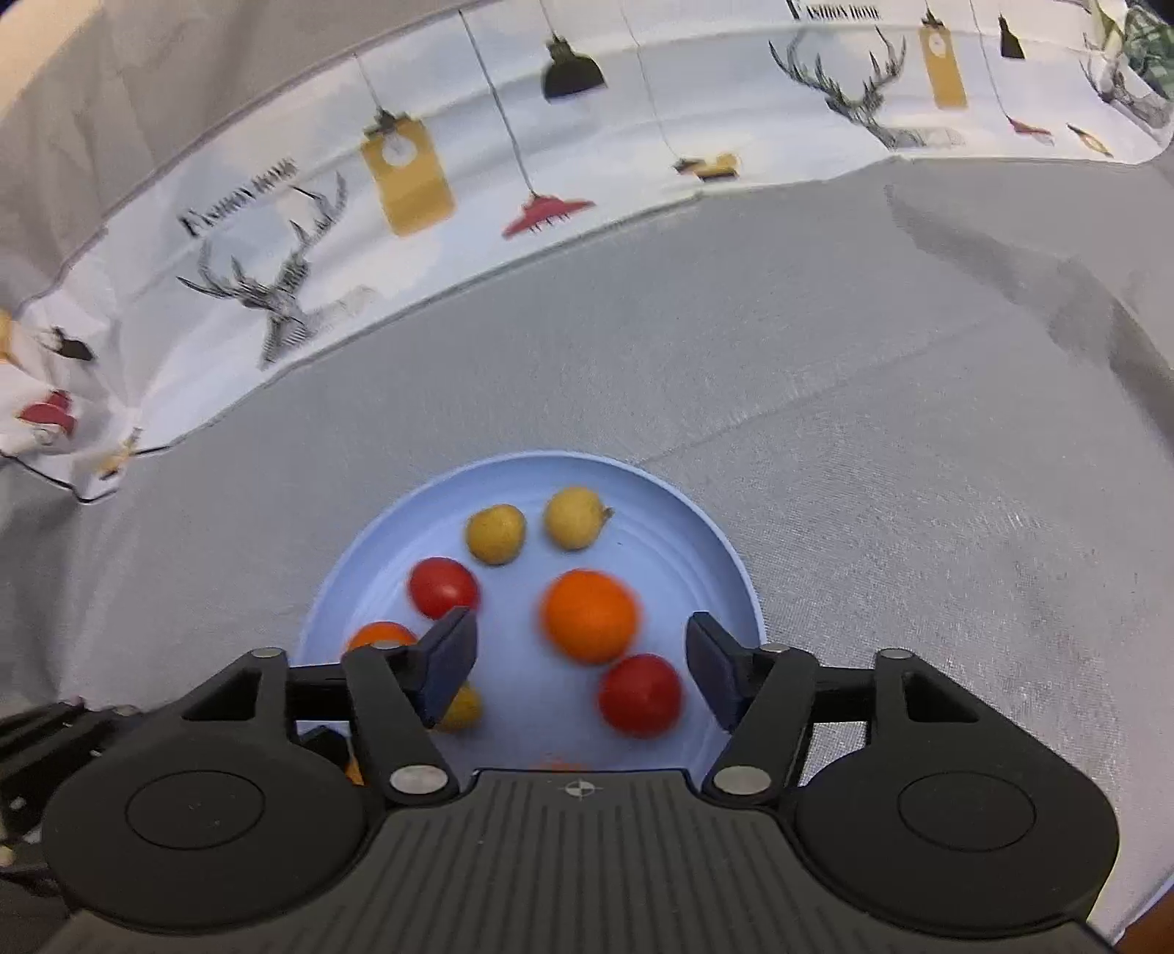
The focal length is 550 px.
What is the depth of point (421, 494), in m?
0.260
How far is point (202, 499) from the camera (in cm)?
34.1
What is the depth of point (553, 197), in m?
0.437
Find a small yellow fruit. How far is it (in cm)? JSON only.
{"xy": [495, 534], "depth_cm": 24.0}
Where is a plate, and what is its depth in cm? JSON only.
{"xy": [658, 544], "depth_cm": 23.5}
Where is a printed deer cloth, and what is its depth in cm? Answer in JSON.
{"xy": [405, 160], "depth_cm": 41.8}
